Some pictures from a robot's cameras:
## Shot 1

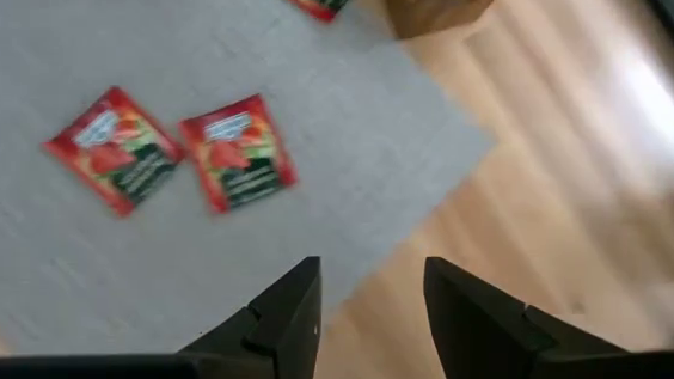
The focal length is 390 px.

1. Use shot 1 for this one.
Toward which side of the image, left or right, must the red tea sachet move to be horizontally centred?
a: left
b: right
b: right
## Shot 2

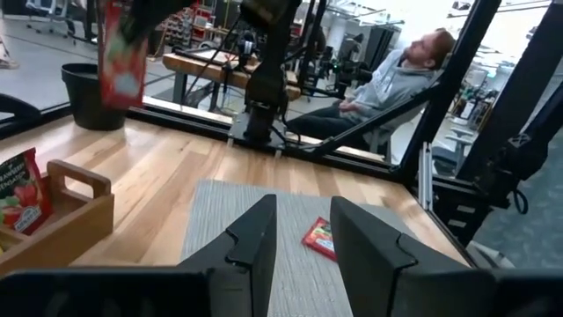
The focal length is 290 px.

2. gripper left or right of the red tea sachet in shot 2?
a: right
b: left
a: right
